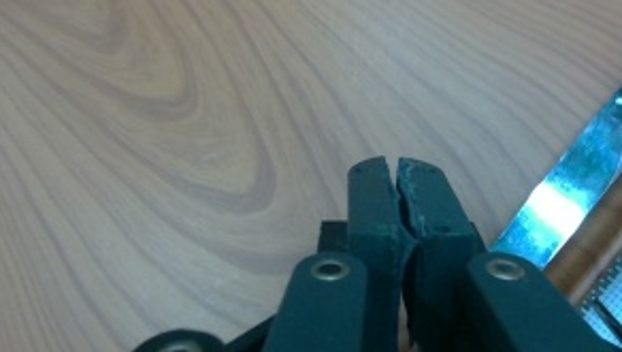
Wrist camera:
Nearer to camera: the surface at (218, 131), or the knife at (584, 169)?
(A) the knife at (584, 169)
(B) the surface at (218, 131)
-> A
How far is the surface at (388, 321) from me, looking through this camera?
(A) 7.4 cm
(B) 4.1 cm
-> A
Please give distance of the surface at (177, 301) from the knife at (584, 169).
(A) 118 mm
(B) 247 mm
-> A
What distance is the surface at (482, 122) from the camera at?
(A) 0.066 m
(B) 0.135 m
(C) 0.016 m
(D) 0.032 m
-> B
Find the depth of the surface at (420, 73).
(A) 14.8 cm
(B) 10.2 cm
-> A
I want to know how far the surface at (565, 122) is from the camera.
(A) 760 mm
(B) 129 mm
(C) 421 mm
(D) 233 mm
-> B
